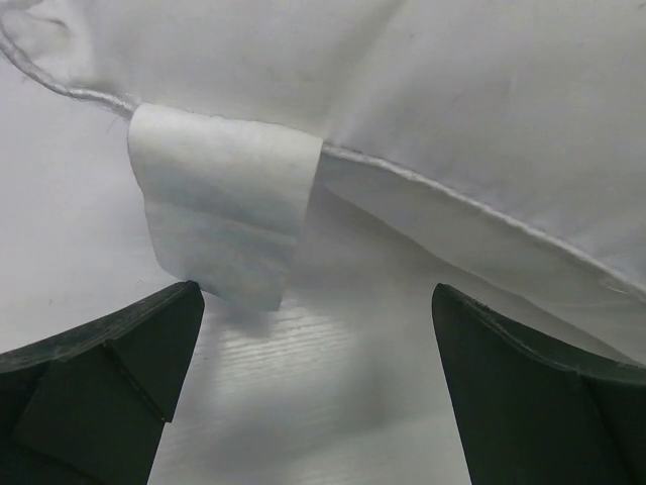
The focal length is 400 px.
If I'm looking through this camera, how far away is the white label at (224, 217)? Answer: 12.1 cm
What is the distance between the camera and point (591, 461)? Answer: 6.7 cm
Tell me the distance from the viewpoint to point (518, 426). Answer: 8.8 cm
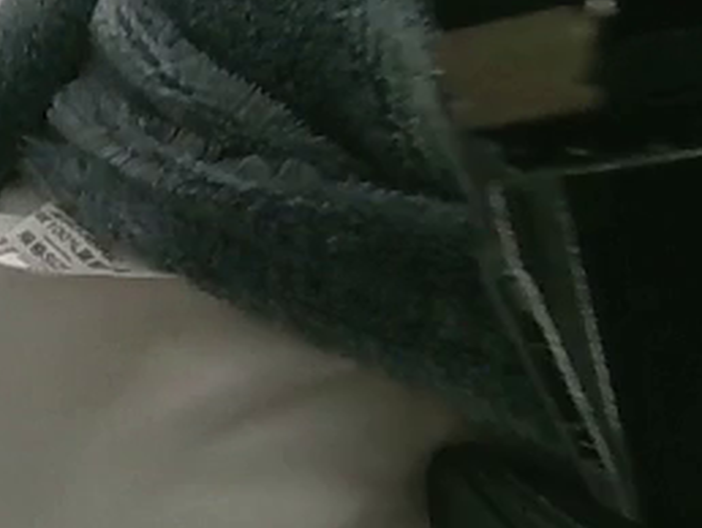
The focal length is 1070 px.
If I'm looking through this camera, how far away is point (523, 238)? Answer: 9.0 cm
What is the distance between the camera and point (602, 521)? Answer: 10.7 cm
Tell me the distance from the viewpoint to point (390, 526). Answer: 14.3 cm
